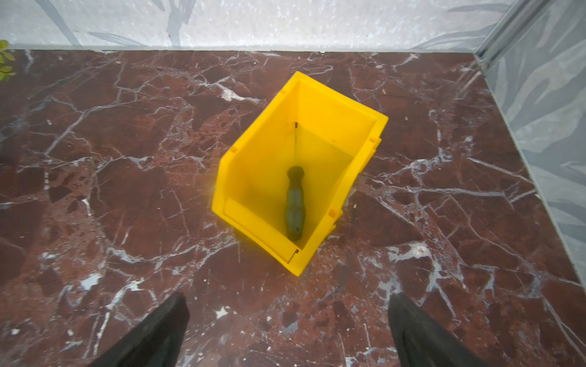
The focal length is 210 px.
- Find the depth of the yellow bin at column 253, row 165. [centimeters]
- Its depth is about 26.2cm.
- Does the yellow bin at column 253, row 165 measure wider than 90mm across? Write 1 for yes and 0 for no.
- 1
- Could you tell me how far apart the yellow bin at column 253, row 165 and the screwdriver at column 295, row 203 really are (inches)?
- The distance is about 2.8in.
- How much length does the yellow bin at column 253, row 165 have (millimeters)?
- Maybe 184mm.
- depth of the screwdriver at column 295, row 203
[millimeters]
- Maybe 243mm.
